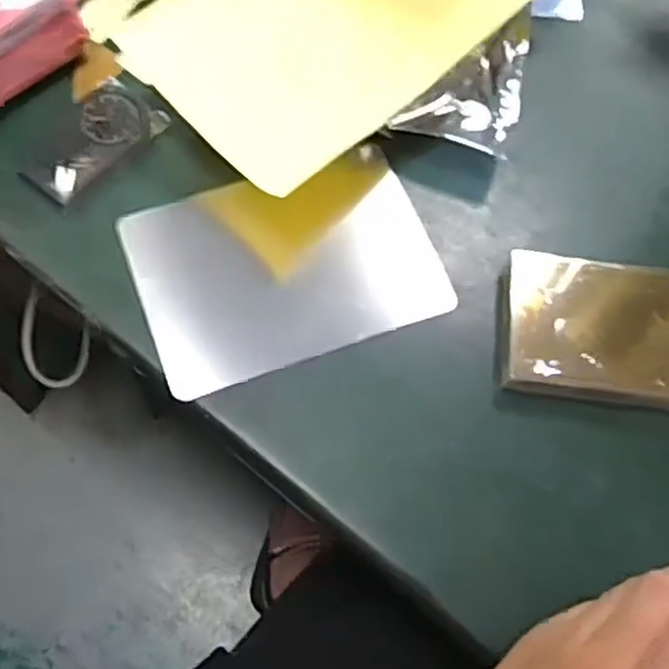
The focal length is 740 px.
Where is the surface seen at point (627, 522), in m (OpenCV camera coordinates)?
(0.162, 0.104, 0.415)

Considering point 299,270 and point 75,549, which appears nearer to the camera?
point 299,270

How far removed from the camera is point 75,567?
1.072m

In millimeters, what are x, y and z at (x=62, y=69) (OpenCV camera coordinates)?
(-184, -179, 495)

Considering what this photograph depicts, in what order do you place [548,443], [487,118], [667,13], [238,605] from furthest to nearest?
[238,605] → [667,13] → [487,118] → [548,443]

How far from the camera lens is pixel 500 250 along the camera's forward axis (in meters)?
0.453

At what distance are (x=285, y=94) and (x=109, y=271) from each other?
151mm

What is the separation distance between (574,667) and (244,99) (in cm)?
34.7

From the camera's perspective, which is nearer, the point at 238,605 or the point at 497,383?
the point at 497,383

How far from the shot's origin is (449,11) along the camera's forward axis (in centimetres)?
48.1

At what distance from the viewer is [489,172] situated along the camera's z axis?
0.487 metres

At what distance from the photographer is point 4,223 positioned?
447 mm

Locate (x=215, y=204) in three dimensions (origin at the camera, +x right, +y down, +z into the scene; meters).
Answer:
(-0.077, -0.083, 0.470)

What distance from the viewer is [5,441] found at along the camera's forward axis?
44.60 inches

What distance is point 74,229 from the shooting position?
0.449 meters

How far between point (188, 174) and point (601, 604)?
1.112ft

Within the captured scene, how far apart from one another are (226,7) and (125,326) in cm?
20.9

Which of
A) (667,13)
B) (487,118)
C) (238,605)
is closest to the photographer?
(487,118)

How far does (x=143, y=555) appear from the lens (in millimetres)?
1078

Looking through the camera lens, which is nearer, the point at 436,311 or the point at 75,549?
the point at 436,311

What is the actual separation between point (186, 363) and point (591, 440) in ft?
0.772

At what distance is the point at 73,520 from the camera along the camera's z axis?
1094mm

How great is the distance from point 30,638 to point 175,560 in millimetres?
233
